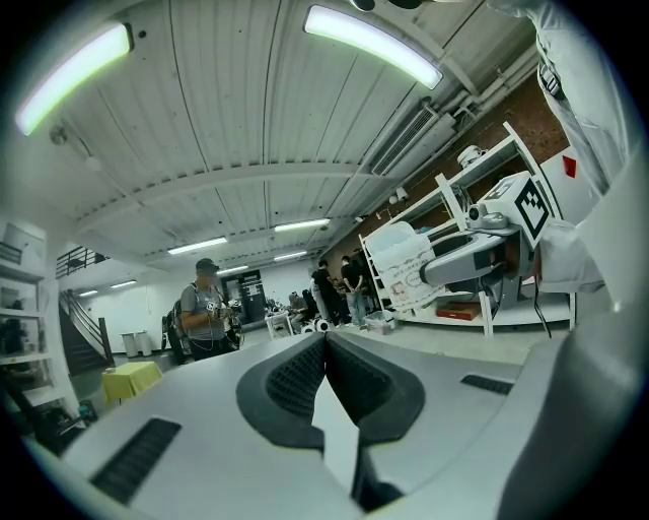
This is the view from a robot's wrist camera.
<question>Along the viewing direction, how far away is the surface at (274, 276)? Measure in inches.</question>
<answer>209.5 in</answer>
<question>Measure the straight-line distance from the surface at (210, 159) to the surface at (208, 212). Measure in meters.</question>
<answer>1.285 m</answer>
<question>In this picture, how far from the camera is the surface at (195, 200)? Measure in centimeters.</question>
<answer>203.4 cm</answer>
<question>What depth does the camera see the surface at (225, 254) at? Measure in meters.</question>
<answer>4.656 m</answer>
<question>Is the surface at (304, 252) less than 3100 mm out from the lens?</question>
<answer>no</answer>
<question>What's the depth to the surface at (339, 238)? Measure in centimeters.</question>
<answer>535.7 cm</answer>
